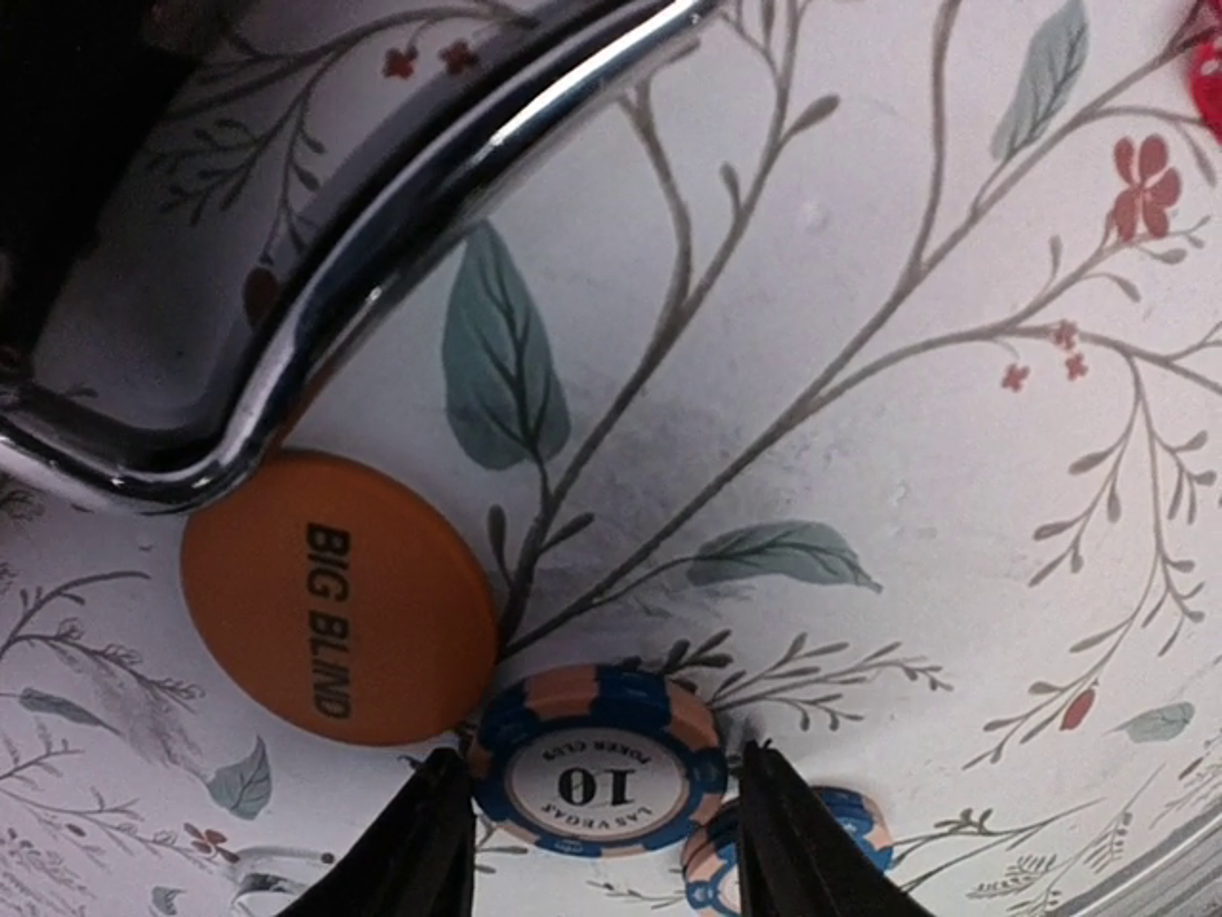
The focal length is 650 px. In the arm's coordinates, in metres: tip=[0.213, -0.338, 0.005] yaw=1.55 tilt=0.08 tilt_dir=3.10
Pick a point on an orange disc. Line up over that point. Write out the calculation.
Orange disc: pixel (333, 591)
Spot straight below the gripper: (607, 779)
Error right in the picture: about -0.037 m
Error up in the picture: about 0.035 m
Picture right, in the arm's axes = (cos(yaw), sin(yaw)) = (cos(1.55), sin(1.55)) = (0.021, 1.000)
Picture up, in the arm's axes = (-sin(yaw), cos(yaw)) = (-1.000, 0.021)
Move = error right * picture right + error up * picture up = -0.037 * (0.021, 1.000) + 0.035 * (-1.000, 0.021) = (-0.036, -0.036) m
New position = tip + move = (0.213, -0.338) + (-0.036, -0.036) = (0.177, -0.374) m
Length of the move = sqrt((-0.036)^2 + (-0.036)^2) = 0.051 m
Lined up to begin with (within 0.02 m)? 0.051 >= 0.02, so no
